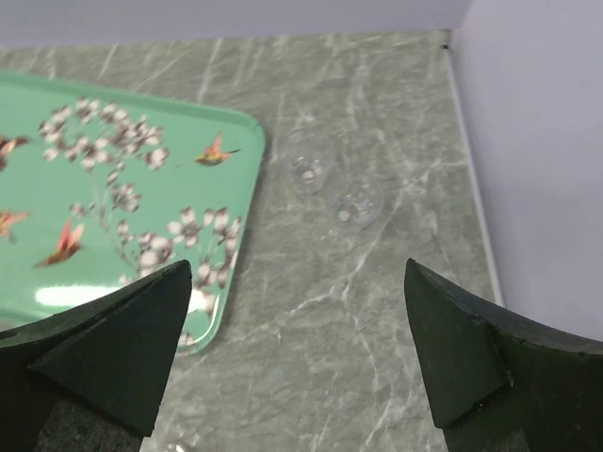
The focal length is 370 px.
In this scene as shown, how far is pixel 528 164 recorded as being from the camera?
408mm

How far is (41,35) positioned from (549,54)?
0.640 meters

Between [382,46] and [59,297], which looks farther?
[382,46]

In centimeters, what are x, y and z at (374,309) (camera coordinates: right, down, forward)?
(7.7, 10.0, 43.5)

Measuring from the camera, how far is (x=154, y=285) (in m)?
0.114

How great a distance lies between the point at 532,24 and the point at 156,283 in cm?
45.6

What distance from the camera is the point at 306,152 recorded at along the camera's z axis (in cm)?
49.0

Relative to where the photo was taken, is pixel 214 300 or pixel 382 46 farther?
pixel 382 46

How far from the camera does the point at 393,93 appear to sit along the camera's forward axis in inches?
20.43

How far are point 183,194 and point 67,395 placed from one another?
41.1cm

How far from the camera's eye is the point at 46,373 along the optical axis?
6.8cm

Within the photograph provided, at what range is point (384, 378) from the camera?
1.358ft

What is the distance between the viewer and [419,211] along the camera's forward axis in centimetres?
47.1

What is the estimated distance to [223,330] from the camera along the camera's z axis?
0.424m

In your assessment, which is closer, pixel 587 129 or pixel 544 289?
pixel 587 129

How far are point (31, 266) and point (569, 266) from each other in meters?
0.588

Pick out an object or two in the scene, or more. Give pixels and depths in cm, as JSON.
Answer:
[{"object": "tray", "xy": [113, 113], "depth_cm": 49.5}]

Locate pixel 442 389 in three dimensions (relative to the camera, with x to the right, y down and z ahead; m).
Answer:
(0.038, 0.047, 0.105)
